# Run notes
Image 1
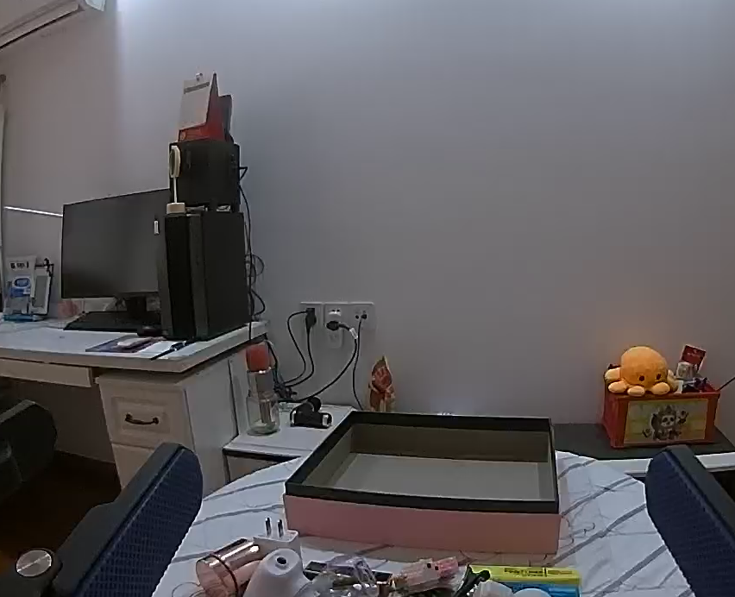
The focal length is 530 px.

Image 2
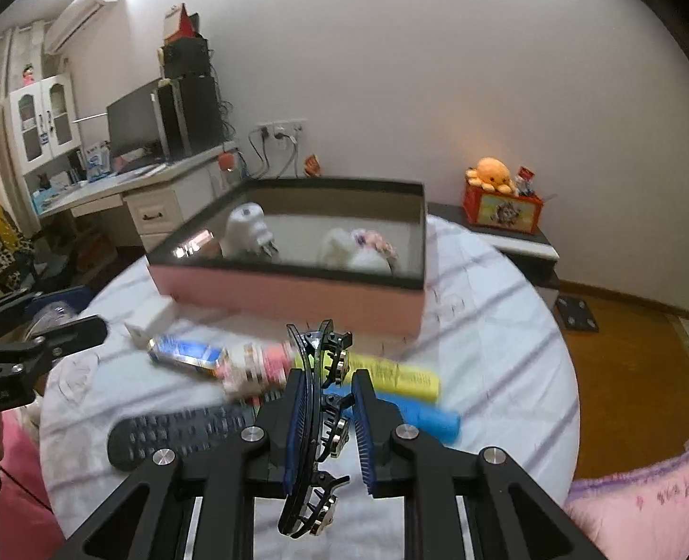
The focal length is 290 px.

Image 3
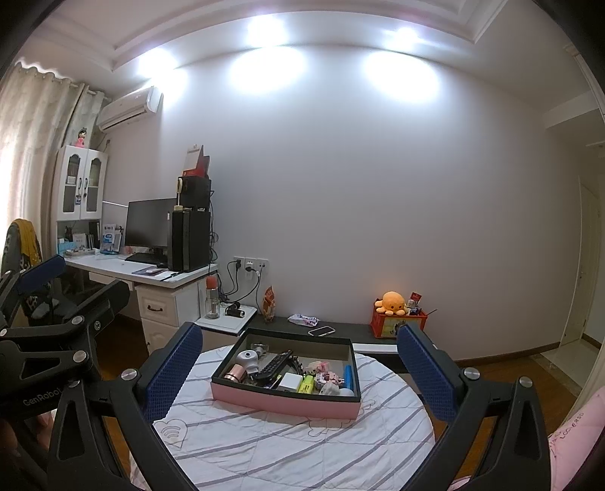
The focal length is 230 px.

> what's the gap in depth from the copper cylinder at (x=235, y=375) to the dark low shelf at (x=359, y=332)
0.98 m.
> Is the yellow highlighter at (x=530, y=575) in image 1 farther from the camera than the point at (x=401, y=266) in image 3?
No.
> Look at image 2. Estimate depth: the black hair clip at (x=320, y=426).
0.10 m.
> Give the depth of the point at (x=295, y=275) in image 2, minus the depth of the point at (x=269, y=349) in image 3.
-0.37 m.
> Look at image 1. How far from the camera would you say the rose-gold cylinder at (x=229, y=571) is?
0.40 m.
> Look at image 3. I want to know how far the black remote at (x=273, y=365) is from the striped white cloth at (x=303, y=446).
0.21 m.
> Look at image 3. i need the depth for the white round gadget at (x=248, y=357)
0.47 m.
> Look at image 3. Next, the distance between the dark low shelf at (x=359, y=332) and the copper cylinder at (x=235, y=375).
1.13 m.
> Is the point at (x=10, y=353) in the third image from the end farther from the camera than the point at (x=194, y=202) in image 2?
Yes.
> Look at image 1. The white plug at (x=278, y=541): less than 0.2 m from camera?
No.
